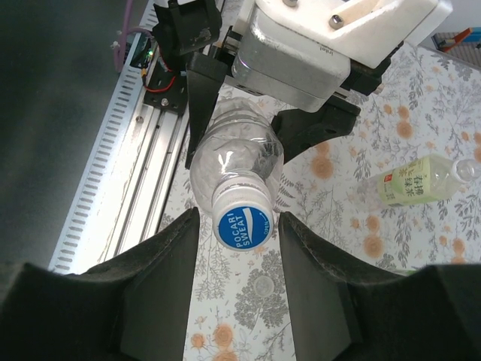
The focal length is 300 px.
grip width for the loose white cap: 1.3 inches
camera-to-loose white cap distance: 18.9 inches
